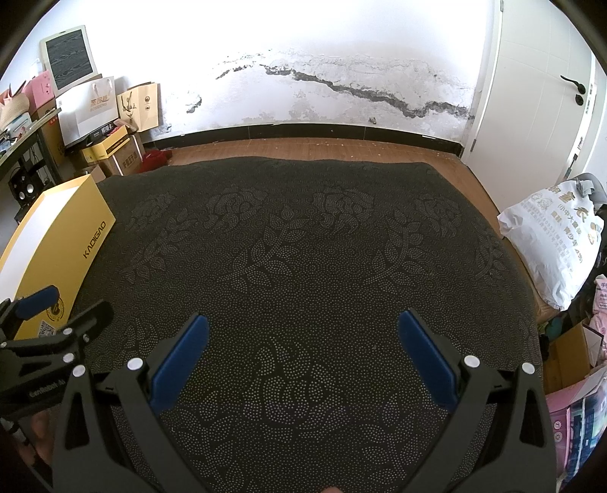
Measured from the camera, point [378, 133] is 139.8 cm away.
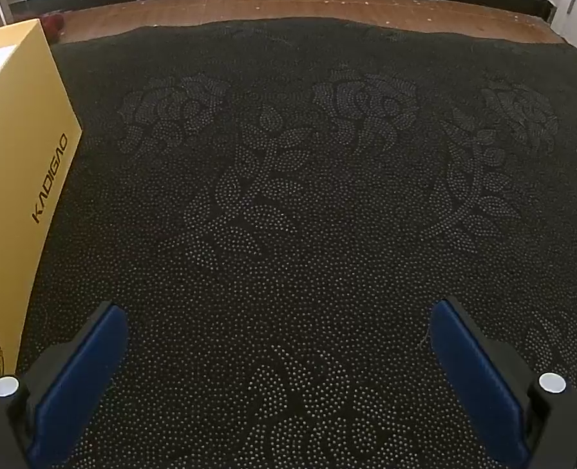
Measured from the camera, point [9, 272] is 18.2 cm away.
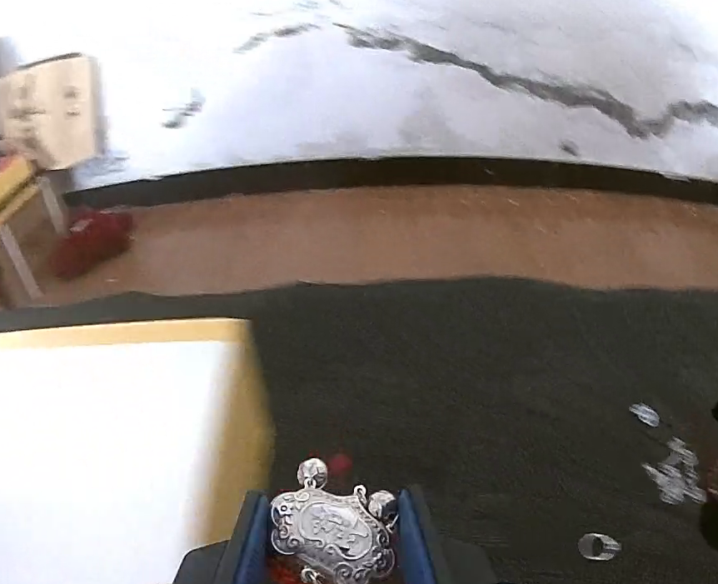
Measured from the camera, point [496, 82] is 143.1 cm away.
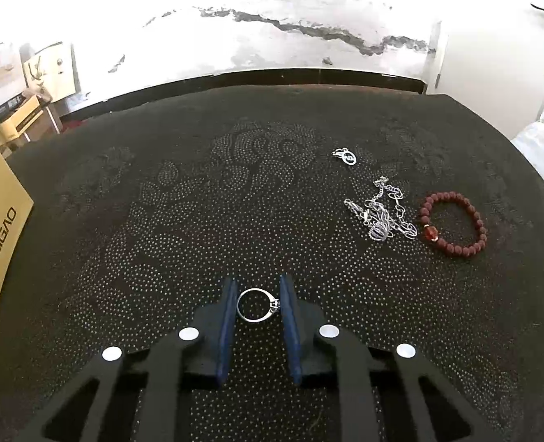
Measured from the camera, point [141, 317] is 11.6 cm away.
